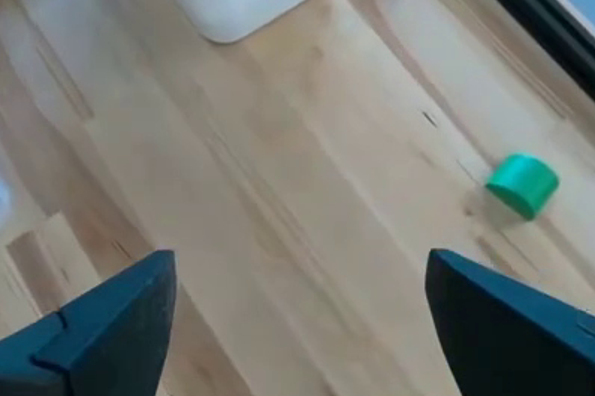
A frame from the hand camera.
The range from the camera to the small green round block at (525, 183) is 322 millimeters.
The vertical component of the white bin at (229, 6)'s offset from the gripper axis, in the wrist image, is 54 millimeters up.
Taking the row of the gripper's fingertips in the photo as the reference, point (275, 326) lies below it.
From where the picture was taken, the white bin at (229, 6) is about 325 millimeters away.
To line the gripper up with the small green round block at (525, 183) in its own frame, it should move 165 millimeters right and 56 millimeters down.
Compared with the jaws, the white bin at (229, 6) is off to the left.
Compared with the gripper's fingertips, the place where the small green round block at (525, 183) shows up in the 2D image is higher.
